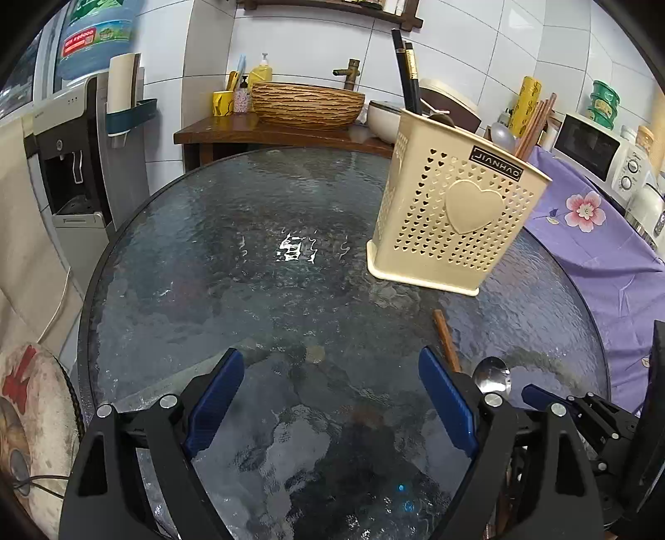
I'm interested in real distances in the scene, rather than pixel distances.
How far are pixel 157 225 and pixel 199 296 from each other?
0.143m

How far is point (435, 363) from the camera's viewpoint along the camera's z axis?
0.321ft

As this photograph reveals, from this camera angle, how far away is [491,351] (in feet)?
0.684

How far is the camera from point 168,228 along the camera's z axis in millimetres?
254

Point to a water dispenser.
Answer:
[75, 166]

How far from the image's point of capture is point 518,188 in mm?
165

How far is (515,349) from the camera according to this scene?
8.39 inches

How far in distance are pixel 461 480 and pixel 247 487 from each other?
0.141 metres

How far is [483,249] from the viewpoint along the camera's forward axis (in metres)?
0.217

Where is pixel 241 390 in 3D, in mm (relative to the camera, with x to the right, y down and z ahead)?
(-61, 74, 151)

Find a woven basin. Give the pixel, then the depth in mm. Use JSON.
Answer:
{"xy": [307, 104], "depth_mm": 596}

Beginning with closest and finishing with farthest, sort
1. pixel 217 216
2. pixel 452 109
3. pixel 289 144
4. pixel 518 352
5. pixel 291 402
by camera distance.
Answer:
pixel 291 402 → pixel 518 352 → pixel 217 216 → pixel 289 144 → pixel 452 109

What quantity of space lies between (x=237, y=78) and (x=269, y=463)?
1.193m

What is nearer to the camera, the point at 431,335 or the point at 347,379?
the point at 347,379

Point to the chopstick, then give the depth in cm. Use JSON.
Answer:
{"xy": [446, 344], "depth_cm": 20.0}

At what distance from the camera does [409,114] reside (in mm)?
151

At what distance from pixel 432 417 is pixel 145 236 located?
1.110ft

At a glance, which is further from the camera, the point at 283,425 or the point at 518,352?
the point at 518,352

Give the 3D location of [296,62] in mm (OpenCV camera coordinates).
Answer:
(-152, -923, 782)

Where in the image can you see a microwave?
(590, 154)

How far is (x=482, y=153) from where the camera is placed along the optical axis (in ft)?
0.495
